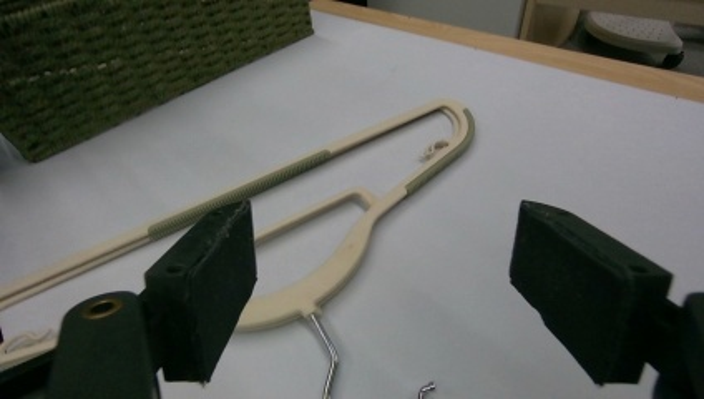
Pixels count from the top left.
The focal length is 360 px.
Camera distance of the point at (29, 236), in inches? Around 11.1 inches.
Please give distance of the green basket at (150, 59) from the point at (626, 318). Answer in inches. I'd say 17.7 inches.
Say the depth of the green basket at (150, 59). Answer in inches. Maybe 15.2 inches.
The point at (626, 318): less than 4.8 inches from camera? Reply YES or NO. YES
